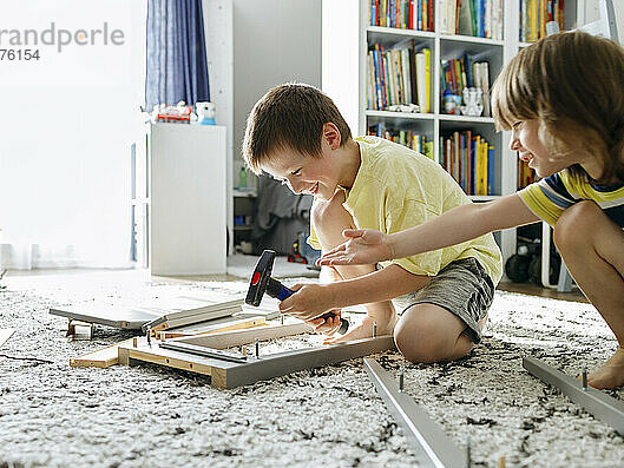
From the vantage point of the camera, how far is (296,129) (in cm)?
113

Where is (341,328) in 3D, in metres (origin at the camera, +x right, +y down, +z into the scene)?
(0.05, 0.17, 1.20)

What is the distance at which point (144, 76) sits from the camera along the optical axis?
3.60 meters

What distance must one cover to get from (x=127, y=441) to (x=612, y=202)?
2.21ft

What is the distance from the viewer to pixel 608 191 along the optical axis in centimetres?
86

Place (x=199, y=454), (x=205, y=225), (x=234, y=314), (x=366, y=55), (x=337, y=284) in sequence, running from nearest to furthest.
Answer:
(x=199, y=454), (x=337, y=284), (x=234, y=314), (x=366, y=55), (x=205, y=225)

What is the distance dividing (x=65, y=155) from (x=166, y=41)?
86 centimetres

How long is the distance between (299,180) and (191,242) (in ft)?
6.31

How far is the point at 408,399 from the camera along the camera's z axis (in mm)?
779

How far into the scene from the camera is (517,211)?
946mm

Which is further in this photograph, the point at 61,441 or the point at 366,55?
the point at 366,55

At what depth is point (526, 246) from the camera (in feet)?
8.56

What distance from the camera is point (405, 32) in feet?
8.39

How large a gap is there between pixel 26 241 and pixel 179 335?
2.48 metres

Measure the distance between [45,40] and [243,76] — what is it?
1371 millimetres

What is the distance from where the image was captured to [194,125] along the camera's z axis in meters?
2.97

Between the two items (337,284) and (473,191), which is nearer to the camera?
(337,284)

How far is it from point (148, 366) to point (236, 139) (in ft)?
11.0

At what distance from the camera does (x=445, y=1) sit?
8.59 feet

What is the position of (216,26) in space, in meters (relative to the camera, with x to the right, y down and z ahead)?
(-0.58, -1.26, 3.97)

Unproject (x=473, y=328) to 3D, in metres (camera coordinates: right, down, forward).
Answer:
(0.28, 0.16, 1.11)

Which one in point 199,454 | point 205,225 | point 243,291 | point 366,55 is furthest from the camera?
point 205,225

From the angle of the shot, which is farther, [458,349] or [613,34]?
[613,34]
